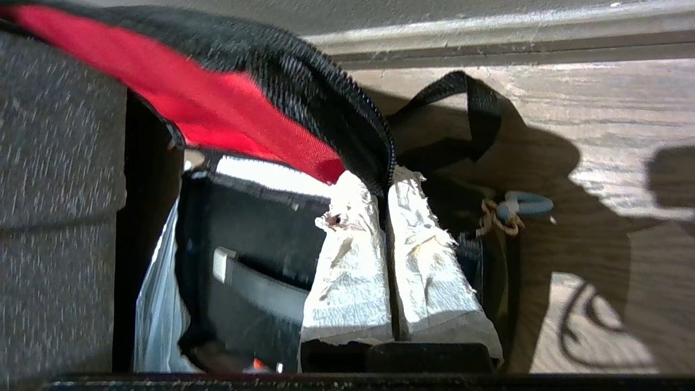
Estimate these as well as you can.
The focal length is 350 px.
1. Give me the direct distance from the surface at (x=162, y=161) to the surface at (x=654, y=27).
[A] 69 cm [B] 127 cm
[A]
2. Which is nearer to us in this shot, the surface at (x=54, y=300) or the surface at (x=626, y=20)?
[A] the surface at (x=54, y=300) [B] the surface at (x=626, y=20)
[B]
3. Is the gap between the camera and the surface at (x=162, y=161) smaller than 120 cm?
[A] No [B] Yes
[B]
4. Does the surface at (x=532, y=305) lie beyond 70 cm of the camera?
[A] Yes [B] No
[B]
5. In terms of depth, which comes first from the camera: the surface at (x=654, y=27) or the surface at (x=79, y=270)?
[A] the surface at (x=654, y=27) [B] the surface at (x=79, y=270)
[A]
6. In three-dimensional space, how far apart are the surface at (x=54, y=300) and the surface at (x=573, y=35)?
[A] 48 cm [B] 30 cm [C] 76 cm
[C]
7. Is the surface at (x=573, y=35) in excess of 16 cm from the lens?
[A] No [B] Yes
[B]
